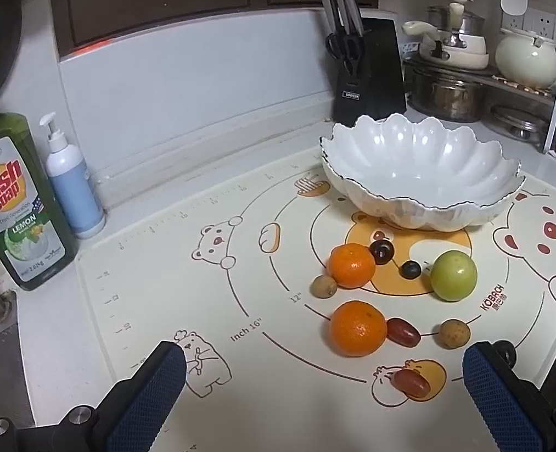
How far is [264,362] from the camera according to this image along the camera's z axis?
0.886 ft

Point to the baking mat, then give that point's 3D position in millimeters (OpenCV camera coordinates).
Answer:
[273, 424], at (-7, 149, 224)

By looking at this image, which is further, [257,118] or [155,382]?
[257,118]

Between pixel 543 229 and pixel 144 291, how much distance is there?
521mm

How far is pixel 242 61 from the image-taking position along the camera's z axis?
55.7cm

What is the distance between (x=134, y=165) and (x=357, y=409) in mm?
480

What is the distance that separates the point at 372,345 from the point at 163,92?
478 millimetres

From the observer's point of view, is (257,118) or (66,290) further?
(257,118)

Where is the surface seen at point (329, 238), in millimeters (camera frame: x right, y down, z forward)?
(60, 15, 392)

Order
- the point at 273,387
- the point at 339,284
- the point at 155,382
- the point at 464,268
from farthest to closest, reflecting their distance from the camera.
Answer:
the point at 339,284
the point at 464,268
the point at 273,387
the point at 155,382

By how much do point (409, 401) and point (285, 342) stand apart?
4.62 inches

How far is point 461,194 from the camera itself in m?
0.433

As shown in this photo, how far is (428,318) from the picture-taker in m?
0.284

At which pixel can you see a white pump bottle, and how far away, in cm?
[73,183], 39.7 cm

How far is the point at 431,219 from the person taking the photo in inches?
13.09

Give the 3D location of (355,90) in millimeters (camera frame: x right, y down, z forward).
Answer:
(149, -275, 632)

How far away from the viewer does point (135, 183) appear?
1.712ft

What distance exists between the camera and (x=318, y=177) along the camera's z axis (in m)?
0.511

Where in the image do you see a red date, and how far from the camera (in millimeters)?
(411, 381), 224 millimeters

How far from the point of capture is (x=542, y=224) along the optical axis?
374 millimetres
